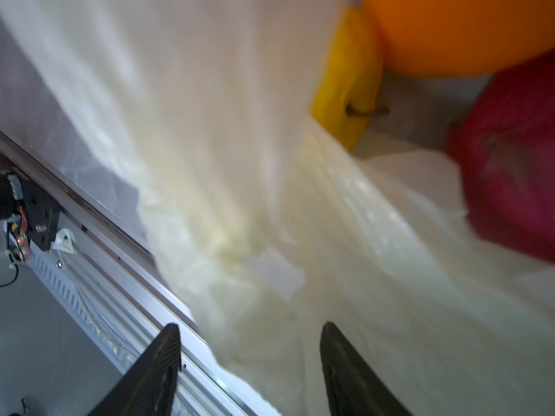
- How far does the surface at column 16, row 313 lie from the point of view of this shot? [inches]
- roughly 13.5 in
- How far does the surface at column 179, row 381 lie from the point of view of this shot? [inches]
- roughly 9.0 in
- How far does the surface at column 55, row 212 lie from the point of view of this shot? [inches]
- roughly 10.7 in
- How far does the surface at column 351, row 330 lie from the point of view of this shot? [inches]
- roughly 5.9 in
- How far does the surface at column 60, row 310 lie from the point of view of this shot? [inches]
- roughly 11.6 in
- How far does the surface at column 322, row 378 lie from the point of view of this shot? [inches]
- roughly 6.6 in
